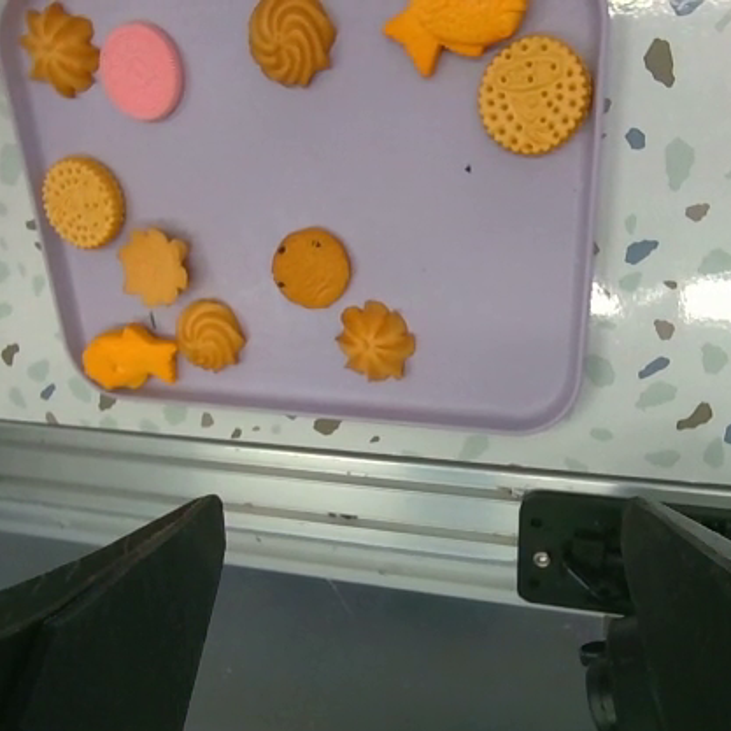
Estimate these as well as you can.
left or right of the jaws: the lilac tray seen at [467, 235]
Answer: Right
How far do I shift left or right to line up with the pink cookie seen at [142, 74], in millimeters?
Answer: 141 millimeters left
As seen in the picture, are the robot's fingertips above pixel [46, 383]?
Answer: No
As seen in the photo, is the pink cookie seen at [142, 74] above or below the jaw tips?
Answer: Above
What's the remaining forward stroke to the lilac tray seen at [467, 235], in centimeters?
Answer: 20.7 centimeters
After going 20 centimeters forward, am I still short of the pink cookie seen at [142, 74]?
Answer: Yes
